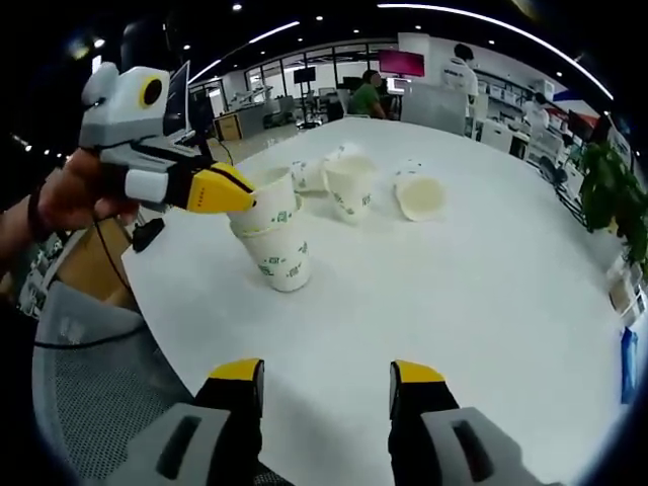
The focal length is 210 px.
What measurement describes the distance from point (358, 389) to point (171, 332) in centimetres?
22.8

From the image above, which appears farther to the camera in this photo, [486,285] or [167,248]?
[167,248]

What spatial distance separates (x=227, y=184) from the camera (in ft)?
0.461

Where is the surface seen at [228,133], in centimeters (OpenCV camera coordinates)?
(-210.7, -269.9, 365.9)

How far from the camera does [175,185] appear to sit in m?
0.118

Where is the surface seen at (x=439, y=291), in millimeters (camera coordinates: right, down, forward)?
(130, 38, 215)

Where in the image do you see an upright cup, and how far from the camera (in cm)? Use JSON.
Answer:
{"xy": [350, 187], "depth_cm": 26.3}

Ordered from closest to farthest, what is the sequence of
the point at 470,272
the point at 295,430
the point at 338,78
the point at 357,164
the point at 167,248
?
the point at 295,430 → the point at 470,272 → the point at 357,164 → the point at 167,248 → the point at 338,78

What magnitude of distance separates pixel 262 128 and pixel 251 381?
16.253 feet

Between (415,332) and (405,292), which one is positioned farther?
(405,292)

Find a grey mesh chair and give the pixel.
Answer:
(91,354)

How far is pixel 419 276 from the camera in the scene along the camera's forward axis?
0.759ft

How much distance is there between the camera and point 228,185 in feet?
0.464

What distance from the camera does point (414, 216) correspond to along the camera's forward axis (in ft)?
0.989

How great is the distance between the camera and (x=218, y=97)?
387.5cm

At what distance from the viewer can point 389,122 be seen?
87.7 centimetres

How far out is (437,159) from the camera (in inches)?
19.33

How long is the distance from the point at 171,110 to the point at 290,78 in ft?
15.749

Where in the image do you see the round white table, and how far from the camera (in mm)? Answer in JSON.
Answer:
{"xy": [456, 294], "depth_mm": 209}

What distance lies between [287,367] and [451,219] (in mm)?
319
